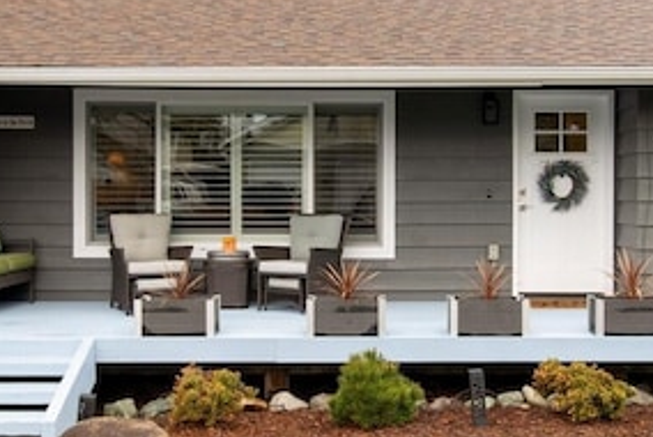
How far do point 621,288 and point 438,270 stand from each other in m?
1.88

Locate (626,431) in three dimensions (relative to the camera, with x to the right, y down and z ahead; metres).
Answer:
(1.66, 1.19, 5.89)

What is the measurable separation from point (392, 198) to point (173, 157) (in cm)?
193

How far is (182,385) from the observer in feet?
19.3

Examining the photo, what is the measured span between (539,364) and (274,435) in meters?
2.08

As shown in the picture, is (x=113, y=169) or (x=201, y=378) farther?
(x=113, y=169)

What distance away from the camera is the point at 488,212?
8.97m

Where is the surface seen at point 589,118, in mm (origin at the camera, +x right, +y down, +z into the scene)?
(2246, -856, 9125)

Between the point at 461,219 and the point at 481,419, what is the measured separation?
3.13 m

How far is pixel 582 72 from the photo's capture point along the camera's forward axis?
7.82 meters

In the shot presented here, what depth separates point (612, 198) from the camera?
9045 mm

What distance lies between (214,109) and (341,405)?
12.6 feet

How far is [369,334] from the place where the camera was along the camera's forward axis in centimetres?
686

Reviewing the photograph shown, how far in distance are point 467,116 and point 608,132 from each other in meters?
1.21

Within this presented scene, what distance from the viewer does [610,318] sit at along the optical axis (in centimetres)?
704

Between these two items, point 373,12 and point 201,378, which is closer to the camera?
point 201,378

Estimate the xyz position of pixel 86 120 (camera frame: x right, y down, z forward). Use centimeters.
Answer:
(-208, -85, 866)

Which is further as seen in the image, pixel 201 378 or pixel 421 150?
pixel 421 150

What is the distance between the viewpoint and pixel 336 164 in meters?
8.93

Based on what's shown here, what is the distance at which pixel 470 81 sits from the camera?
787 cm

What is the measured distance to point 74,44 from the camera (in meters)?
7.98
